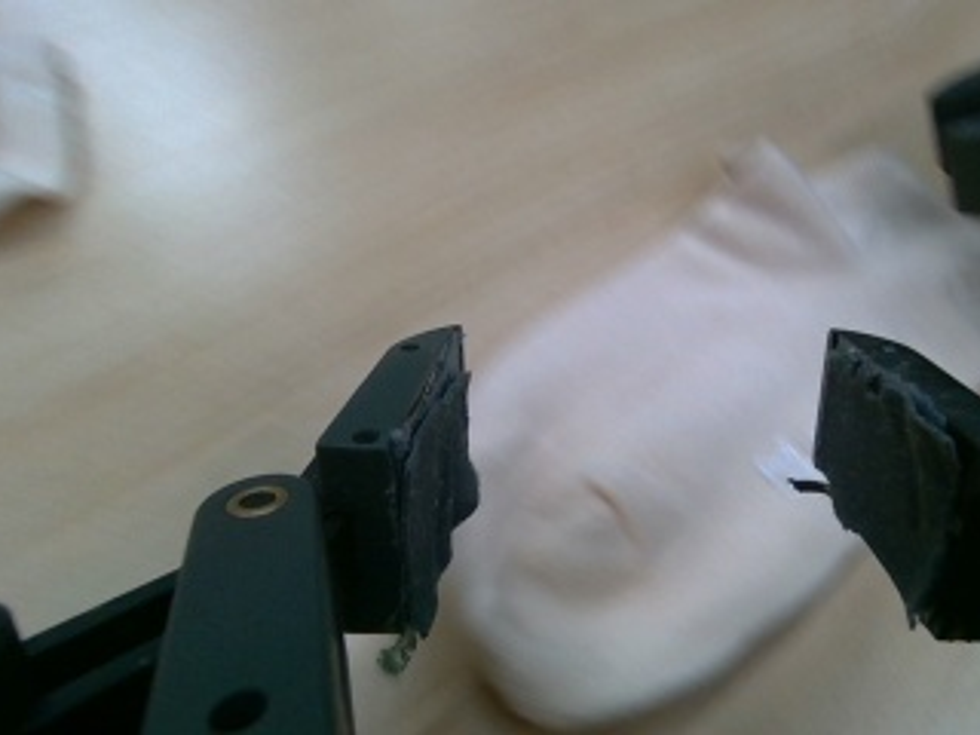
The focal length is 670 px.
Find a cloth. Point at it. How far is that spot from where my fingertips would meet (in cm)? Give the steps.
Where the fingertips would meet: at (635, 411), depth ≈ 11.4 cm
Cloth: at (647, 549), depth ≈ 12.3 cm
Ahead = object depth - fingertip depth = 12.3 - 11.4 = 0.9 cm
Right of the fingertips ≈ 0.3 cm
Down from the fingertips ≈ 2.6 cm
Total distance = √(ahead² + right² + down²) = √(0.9² + 0.3² + 2.6²) = 2.8 cm
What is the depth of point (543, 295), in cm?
15.1
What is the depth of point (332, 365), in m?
0.133
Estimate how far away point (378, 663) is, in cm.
10.6
